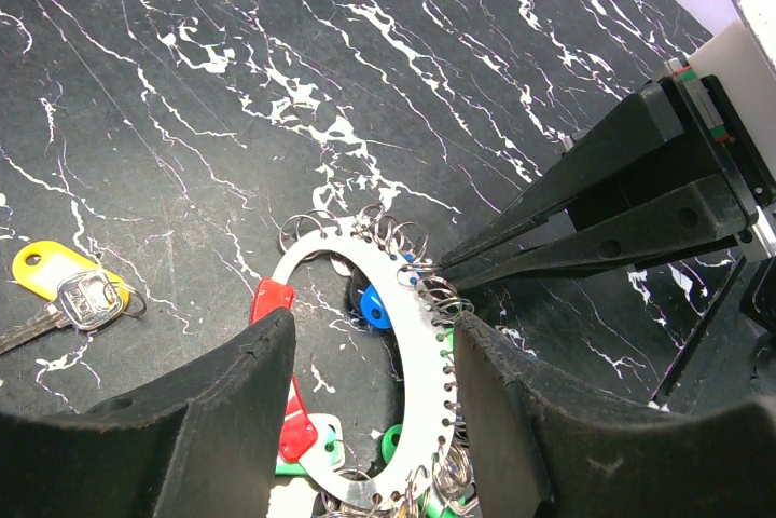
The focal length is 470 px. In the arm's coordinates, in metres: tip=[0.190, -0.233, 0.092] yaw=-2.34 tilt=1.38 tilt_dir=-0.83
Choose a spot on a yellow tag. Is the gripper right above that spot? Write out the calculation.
Yellow tag: pixel (46, 261)
Spot straight below the gripper: (317, 378)
Offset right in the picture ≈ -0.120 m
Offset up in the picture ≈ 0.037 m
Picture right, in the arm's axes = (cos(yaw), sin(yaw)) = (cos(-2.34), sin(-2.34)) = (-0.696, -0.718)
Picture up, in the arm's axes = (-sin(yaw), cos(yaw)) = (0.718, -0.696)
Move = offset right × picture right + offset up × picture up = -0.120 × (-0.696, -0.718) + 0.037 × (0.718, -0.696) = (0.110, 0.060) m
New position = tip + move = (0.190, -0.233) + (0.110, 0.060) = (0.300, -0.173) m
Distance to move = √(0.110² + 0.060²) = 0.125 m
Lined up (within 0.02 m)? 0.125 ≥ 0.02, so no
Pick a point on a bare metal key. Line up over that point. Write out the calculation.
Bare metal key: pixel (87, 304)
Spot straight below the gripper: (317, 378)
Offset right in the picture ≈ -0.099 m
Offset up in the picture ≈ 0.021 m
Picture right, in the arm's axes = (cos(yaw), sin(yaw)) = (cos(-2.34), sin(-2.34)) = (-0.696, -0.718)
Picture up, in the arm's axes = (-sin(yaw), cos(yaw)) = (0.718, -0.696)
Move = offset right × picture right + offset up × picture up = -0.099 × (-0.696, -0.718) + 0.021 × (0.718, -0.696) = (0.084, 0.056) m
New position = tip + move = (0.190, -0.233) + (0.084, 0.056) = (0.274, -0.177) m
Distance to move = √(0.084² + 0.056²) = 0.101 m
Lined up to begin with (within 0.02 m)? 0.101 ≥ 0.02, so no
